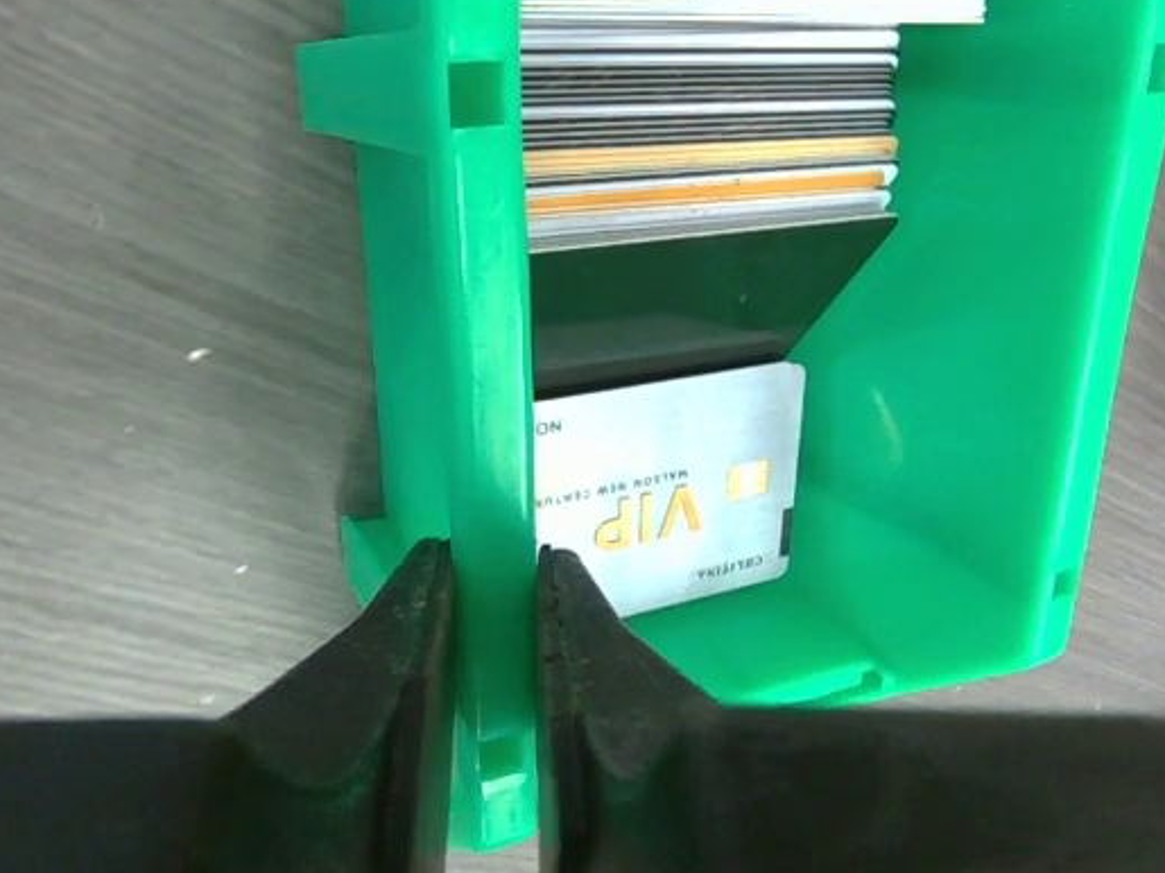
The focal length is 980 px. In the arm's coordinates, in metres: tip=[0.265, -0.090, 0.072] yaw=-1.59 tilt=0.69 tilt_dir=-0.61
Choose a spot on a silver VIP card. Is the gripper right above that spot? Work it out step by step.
Silver VIP card: at (668, 455)
Spot straight below the gripper: (406, 485)
Offset right in the image ≈ 0.059 m
Offset up in the image ≈ -0.003 m
Image right, in the arm's axes = (cos(yaw), sin(yaw)) = (cos(-1.59), sin(-1.59)) = (-0.019, -1.000)
Image up, in the arm's axes = (-sin(yaw), cos(yaw)) = (1.000, -0.019)
Move = offset right × image right + offset up × image up = 0.059 × (-0.019, -1.000) + (-0.003) × (1.000, -0.019) = (-0.004, -0.059) m
Target = tip + move = (0.265, -0.090) + (-0.004, -0.059) = (0.261, -0.149) m
Distance to move = √((-0.004)² + (-0.059)²) = 0.059 m
Lined up (within 0.02 m)? 0.059 ≥ 0.02, so no
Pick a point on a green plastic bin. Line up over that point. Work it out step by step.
Green plastic bin: at (960, 353)
Spot straight below the gripper: (406, 485)
Offset right in the image ≈ 0.098 m
Offset up in the image ≈ 0.023 m
Image right, in the arm's axes = (cos(yaw), sin(yaw)) = (cos(-1.59), sin(-1.59)) = (-0.019, -1.000)
Image up, in the arm's axes = (-sin(yaw), cos(yaw)) = (1.000, -0.019)
Move = offset right × image right + offset up × image up = 0.098 × (-0.019, -1.000) + 0.023 × (1.000, -0.019) = (0.021, -0.098) m
Target = tip + move = (0.265, -0.090) + (0.021, -0.098) = (0.286, -0.188) m
Distance to move = √(0.021² + (-0.098)²) = 0.100 m
Already lined up (within 0.02 m)? 0.100 ≥ 0.02, so no
